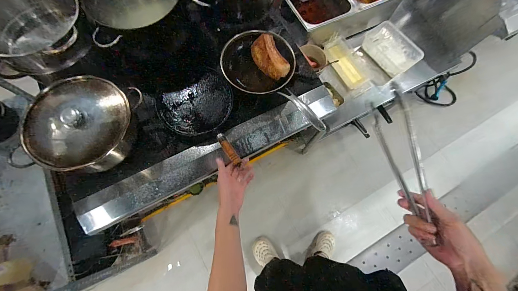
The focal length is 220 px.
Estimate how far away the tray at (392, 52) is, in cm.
106.7
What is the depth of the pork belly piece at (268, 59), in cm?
73.6
